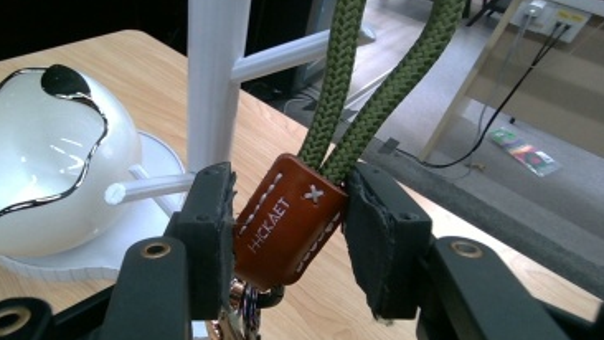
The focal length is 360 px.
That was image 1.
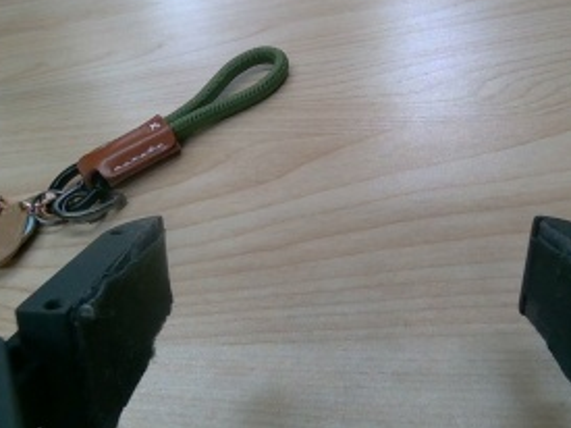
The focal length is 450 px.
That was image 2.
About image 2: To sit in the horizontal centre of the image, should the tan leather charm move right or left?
Right
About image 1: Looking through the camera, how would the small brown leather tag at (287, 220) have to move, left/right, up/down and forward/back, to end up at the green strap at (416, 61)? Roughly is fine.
29 millimeters right, 37 millimeters up, 7 millimeters back
